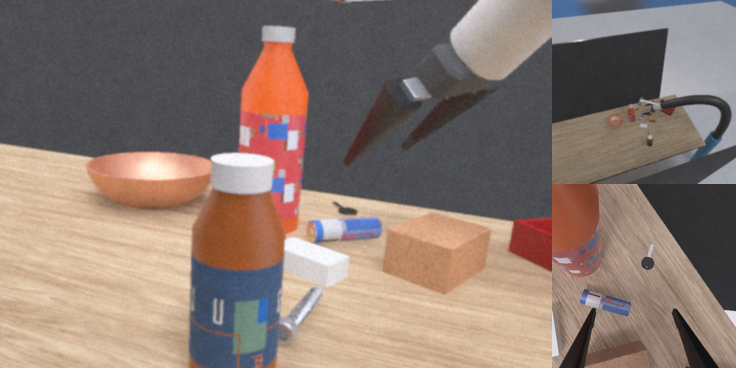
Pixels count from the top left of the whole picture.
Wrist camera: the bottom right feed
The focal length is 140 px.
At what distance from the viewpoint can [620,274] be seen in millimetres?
215

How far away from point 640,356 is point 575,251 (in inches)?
5.71

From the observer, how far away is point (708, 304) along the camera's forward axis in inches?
9.91

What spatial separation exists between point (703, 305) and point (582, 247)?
0.722ft

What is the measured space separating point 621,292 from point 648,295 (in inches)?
1.74

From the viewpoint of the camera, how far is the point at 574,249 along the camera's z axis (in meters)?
0.09

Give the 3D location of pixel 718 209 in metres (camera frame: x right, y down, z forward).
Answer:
(0.260, -0.238, 0.541)

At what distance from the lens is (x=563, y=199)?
6.1 centimetres

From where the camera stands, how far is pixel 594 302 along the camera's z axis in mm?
178

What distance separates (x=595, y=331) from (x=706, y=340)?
0.18m

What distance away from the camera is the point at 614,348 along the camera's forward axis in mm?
187

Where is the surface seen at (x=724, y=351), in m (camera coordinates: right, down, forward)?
(0.127, 0.123, 0.246)

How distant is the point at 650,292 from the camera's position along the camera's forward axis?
225 millimetres

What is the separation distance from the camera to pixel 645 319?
8.47 inches
